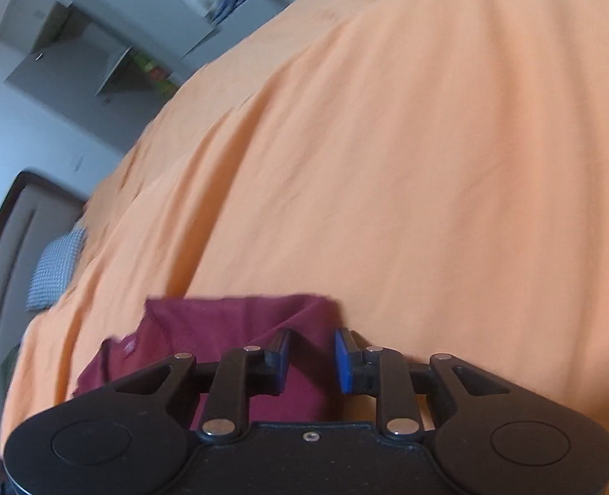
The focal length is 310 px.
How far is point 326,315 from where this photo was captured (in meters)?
0.144

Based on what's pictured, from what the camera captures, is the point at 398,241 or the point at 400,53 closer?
the point at 398,241

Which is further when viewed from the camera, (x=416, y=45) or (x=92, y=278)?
(x=92, y=278)

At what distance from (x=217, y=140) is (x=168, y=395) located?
0.873 feet

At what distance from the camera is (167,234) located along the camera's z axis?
0.295 meters

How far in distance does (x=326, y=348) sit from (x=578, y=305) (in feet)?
0.347

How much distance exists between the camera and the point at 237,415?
0.059 m

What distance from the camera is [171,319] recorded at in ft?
0.758

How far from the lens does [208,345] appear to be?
0.612ft

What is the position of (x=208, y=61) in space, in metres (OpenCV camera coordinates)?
(-0.744, -1.433, 2.033)

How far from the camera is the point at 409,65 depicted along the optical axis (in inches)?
6.63

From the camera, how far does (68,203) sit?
5.119 ft

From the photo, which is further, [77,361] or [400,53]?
[77,361]

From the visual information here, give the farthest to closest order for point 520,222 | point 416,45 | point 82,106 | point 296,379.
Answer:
point 82,106
point 416,45
point 296,379
point 520,222

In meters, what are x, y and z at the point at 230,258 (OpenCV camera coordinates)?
(-0.054, 0.008, 0.224)

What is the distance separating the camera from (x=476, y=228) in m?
0.115

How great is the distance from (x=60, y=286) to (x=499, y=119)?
1607 millimetres

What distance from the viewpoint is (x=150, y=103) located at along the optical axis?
8.611 feet

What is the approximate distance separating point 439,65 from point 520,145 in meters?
0.080

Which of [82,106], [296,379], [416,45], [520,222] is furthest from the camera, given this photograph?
[82,106]

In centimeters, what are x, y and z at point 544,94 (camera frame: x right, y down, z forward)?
(11.8, -7.9, 10.8)

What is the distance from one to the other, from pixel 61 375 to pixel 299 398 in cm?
55.0

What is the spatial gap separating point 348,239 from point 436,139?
0.228 ft
